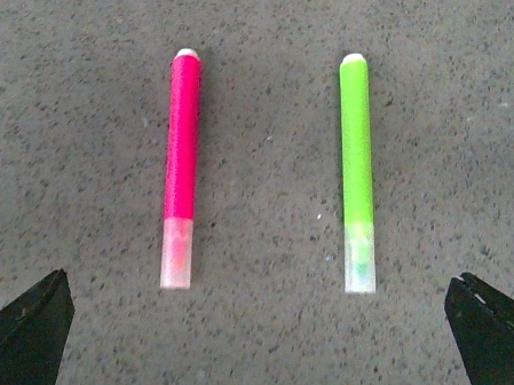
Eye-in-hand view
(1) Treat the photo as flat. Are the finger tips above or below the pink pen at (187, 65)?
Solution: Below
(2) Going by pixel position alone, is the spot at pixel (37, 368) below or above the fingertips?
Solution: Below
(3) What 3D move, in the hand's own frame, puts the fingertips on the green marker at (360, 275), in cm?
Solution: Right by 6.5 cm, then down by 8.5 cm, then forward by 10.0 cm
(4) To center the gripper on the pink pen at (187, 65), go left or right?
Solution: Left
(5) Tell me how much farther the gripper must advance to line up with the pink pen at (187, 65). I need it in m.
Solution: About 0.170 m
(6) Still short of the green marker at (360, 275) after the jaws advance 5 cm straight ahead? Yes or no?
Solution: Yes
